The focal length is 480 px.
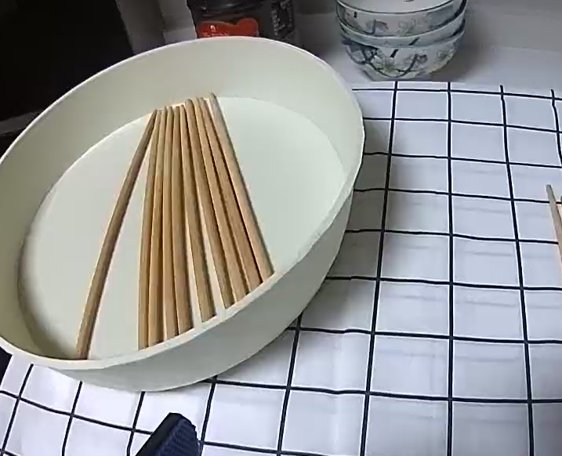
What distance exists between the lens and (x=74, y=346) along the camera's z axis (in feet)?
0.94

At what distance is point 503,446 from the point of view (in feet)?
0.72

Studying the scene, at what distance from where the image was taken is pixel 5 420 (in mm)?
271

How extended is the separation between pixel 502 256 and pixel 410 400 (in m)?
0.12

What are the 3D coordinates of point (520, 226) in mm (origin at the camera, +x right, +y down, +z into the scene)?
(166, -3, 308)

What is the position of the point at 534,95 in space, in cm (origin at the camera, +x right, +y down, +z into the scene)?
(21.4, -12.2, 36.9)

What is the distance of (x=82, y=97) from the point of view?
387 mm

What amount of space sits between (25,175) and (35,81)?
7.48 inches

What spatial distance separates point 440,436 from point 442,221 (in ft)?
0.50

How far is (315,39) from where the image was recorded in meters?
0.49

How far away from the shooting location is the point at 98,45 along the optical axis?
17.72 inches

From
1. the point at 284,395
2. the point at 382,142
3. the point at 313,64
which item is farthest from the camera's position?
the point at 382,142

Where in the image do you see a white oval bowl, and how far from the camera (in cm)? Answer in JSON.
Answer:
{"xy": [312, 262], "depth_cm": 24.2}

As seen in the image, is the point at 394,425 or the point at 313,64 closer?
the point at 394,425

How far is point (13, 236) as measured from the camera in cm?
34.8

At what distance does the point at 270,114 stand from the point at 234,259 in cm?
14.7

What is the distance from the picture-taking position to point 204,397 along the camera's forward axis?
0.27 meters

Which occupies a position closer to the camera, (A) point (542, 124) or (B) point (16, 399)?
(B) point (16, 399)
